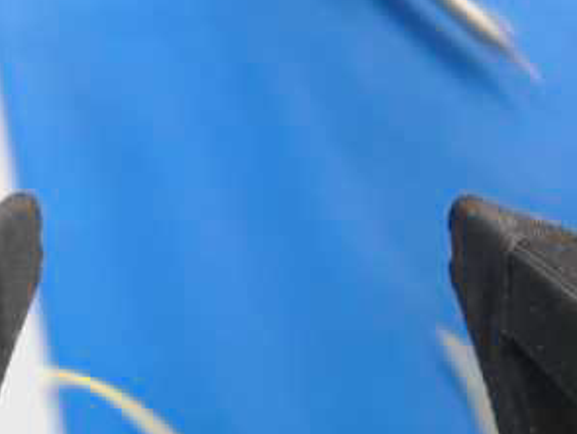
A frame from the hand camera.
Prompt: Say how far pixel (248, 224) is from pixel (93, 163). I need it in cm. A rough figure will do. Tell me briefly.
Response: Straight line: 6 centimeters.

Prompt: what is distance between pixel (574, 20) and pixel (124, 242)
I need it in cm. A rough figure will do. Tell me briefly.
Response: 19 centimeters

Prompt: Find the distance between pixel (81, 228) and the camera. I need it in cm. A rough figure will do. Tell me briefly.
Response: Around 41 centimeters.

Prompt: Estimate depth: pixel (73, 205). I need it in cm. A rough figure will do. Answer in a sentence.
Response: The camera is 42 centimeters from pixel (73, 205).

